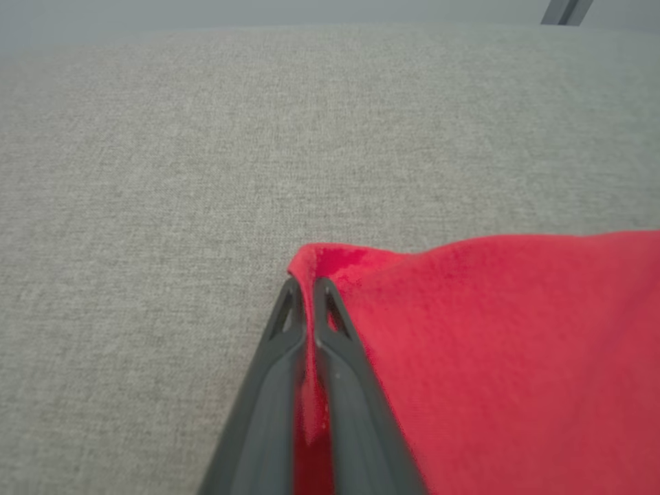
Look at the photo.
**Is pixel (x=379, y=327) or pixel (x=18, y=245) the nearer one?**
Closer: pixel (x=379, y=327)

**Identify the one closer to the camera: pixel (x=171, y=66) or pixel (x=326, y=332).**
The closer one is pixel (x=326, y=332).

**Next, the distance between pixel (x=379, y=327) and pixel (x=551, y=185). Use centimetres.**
Roughly 9.6cm.

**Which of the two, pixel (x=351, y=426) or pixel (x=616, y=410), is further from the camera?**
Pixel (x=616, y=410), it's more distant.

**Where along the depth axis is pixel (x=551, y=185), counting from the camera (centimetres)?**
About 14.0cm.

